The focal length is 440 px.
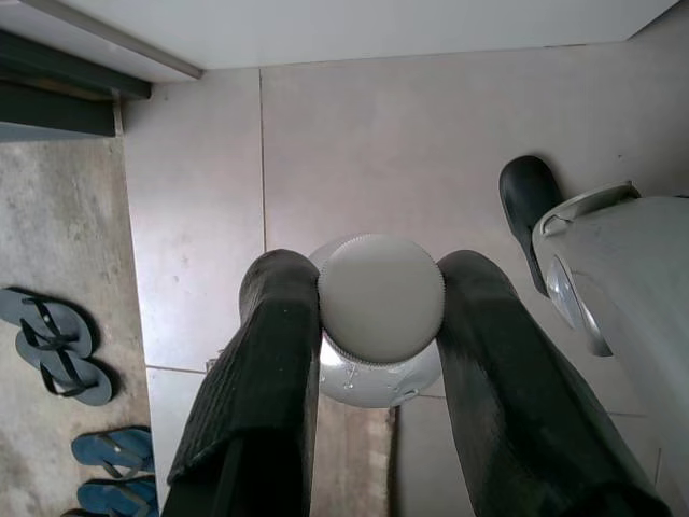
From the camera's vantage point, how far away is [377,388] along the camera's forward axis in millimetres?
116

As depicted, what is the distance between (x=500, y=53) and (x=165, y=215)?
1.867 ft

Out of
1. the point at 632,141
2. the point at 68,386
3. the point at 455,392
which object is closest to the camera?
the point at 455,392

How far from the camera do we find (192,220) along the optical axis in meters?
0.721

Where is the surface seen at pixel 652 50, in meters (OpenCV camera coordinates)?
(0.374, -0.253, 0.533)

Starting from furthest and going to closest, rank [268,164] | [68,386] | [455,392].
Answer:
[68,386], [268,164], [455,392]

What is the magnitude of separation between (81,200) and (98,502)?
661 millimetres

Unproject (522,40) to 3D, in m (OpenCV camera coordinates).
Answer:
(0.215, -0.266, 0.536)

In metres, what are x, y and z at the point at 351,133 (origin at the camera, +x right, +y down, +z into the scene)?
(0.003, -0.178, 0.635)

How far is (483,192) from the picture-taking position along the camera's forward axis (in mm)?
609

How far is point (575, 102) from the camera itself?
562mm

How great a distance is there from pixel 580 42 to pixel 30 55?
64.5cm

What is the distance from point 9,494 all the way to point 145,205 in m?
0.829

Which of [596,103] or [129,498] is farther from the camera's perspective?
[129,498]

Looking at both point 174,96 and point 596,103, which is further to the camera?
point 174,96

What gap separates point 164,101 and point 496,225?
54.5cm

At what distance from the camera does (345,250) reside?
9.3 centimetres

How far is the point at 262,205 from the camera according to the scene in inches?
27.20

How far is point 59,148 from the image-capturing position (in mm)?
793

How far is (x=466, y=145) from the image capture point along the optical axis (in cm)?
60.2

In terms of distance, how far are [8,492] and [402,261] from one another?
1335mm

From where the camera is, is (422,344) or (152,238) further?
(152,238)

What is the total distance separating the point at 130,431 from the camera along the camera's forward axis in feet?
2.942
